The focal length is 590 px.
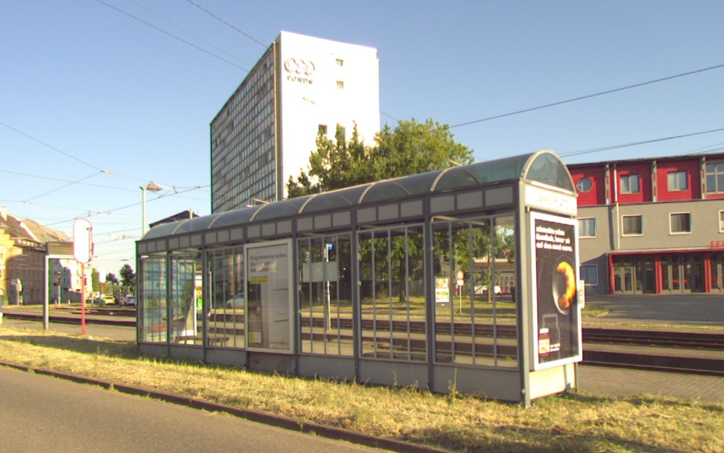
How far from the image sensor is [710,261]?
50854 mm

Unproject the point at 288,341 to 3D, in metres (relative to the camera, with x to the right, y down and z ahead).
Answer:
(-1.20, 1.85, 9.74)

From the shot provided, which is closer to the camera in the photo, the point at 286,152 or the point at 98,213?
the point at 98,213

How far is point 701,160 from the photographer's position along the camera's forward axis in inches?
2047

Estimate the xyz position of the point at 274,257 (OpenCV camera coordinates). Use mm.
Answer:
(-1479, 521, 10124)

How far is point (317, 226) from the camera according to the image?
9.44 m

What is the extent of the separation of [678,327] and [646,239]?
34.9 metres

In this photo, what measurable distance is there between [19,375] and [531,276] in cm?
849

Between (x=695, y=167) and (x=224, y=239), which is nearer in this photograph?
(x=224, y=239)

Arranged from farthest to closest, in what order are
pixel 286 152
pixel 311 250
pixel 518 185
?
pixel 286 152
pixel 311 250
pixel 518 185

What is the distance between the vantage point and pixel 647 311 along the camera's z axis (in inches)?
1457

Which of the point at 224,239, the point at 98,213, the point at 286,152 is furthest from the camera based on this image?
the point at 286,152

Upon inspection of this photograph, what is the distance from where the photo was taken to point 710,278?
50507 millimetres

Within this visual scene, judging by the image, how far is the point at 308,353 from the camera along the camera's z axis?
30.9 feet

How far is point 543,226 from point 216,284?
6.63m

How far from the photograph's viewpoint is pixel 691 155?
170 feet

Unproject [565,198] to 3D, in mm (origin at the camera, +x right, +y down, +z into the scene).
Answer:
(2744, -362, 7928)

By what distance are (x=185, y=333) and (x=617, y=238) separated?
49213 millimetres

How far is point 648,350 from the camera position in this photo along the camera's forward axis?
504 inches

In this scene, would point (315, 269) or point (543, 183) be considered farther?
point (315, 269)

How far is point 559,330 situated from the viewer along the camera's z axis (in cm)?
2151

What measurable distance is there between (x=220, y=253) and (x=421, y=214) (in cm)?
700

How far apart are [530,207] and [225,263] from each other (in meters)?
6.21
